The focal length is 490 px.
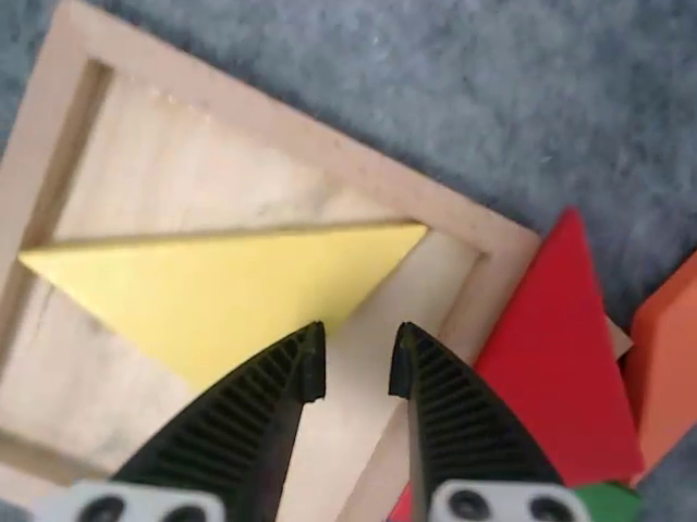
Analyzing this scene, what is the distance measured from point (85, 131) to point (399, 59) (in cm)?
7.8

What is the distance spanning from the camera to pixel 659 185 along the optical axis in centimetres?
13.0

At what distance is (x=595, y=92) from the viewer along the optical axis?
126mm

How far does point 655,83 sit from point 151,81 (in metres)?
0.123

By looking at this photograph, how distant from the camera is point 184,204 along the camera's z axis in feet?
0.405

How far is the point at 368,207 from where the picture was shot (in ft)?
0.409

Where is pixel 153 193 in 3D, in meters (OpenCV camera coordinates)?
(-0.047, -0.015, 0.122)

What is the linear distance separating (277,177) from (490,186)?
55 mm

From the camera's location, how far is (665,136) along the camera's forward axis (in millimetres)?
128

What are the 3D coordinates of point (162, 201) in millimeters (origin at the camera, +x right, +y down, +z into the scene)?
(-45, -13, 123)

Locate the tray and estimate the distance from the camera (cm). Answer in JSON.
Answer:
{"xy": [327, 152], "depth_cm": 11.7}

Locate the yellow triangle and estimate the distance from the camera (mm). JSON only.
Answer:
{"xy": [229, 288], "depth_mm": 124}

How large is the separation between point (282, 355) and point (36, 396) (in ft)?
0.248

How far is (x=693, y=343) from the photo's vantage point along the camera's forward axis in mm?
128

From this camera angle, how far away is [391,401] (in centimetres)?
13.6

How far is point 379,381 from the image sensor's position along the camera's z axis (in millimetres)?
134

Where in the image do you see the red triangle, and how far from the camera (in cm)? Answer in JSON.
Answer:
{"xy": [555, 348], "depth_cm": 12.4}
